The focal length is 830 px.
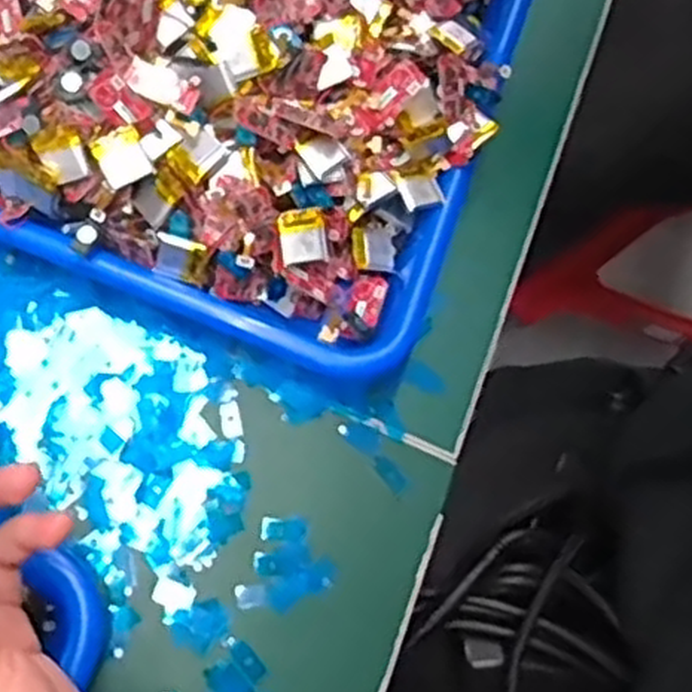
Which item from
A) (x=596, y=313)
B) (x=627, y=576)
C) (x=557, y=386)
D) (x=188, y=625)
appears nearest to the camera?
(x=188, y=625)

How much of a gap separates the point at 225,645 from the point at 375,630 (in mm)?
59

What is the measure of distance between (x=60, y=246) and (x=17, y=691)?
0.18m

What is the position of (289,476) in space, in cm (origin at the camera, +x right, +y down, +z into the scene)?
(-2.4, 5.4, 35.7)

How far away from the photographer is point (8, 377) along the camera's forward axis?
1.122 ft

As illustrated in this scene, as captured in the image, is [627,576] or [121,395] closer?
[121,395]

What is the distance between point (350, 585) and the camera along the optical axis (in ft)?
1.15

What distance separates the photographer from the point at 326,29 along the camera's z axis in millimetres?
348

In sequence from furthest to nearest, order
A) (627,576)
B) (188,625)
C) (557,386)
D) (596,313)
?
(596,313)
(557,386)
(627,576)
(188,625)

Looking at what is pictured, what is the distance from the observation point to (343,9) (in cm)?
35.7

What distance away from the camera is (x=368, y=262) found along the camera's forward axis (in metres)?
0.37

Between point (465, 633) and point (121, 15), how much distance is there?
0.31m

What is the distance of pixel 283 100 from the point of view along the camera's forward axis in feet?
1.11

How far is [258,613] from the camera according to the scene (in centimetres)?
34.0

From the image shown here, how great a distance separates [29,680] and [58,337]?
166mm

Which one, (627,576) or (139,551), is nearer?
(139,551)

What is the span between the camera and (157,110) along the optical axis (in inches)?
12.52

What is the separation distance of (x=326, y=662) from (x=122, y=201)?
0.20 m

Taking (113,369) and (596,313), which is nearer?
(113,369)

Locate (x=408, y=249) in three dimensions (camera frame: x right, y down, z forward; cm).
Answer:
(2.8, -4.4, 38.1)

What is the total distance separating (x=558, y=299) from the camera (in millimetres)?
1066

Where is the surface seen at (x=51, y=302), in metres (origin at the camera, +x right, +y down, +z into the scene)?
(-0.129, -0.019, 0.354)

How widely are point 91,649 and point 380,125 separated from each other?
234mm
